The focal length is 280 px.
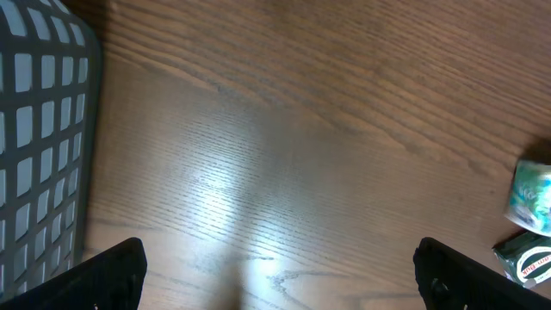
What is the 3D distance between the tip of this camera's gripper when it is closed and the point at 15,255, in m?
0.220

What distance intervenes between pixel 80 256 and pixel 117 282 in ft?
1.063

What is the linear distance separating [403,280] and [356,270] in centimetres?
7.0

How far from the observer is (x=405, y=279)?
37.9 cm

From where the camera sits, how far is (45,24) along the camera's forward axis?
182 millimetres

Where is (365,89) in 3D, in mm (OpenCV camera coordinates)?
(94, -71, 298)

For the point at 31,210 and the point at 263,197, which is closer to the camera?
the point at 31,210

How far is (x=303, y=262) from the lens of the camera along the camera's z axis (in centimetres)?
36.0

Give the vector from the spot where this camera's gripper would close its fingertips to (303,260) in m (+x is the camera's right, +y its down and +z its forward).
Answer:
(0.035, 0.101, 0.265)

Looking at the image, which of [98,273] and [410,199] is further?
[410,199]

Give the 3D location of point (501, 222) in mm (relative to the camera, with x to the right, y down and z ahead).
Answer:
(292, 87, 360)

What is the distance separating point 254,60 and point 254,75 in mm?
14

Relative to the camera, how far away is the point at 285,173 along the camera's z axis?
1.055 feet

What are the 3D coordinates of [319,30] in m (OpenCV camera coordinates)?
(0.043, -0.125, 0.278)

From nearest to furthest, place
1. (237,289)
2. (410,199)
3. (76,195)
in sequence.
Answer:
(76,195), (410,199), (237,289)

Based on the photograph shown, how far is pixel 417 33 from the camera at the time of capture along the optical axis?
0.284m

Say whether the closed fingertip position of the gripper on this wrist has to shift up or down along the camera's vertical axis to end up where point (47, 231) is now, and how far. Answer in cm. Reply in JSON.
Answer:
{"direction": "down", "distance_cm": 3.2}

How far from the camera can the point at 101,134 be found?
0.296m

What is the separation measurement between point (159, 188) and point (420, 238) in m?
0.330

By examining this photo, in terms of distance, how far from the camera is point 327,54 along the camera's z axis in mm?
285

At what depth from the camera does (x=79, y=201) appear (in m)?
0.299

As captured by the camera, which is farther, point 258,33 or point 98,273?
point 258,33

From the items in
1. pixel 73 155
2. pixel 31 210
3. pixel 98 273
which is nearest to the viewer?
pixel 98 273

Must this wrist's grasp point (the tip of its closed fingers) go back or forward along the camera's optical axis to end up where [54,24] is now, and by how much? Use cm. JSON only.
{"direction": "forward", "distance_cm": 9.7}

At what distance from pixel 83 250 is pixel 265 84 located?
0.296 m

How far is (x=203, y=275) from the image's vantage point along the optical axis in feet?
1.175

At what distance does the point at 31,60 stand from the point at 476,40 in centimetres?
38.4
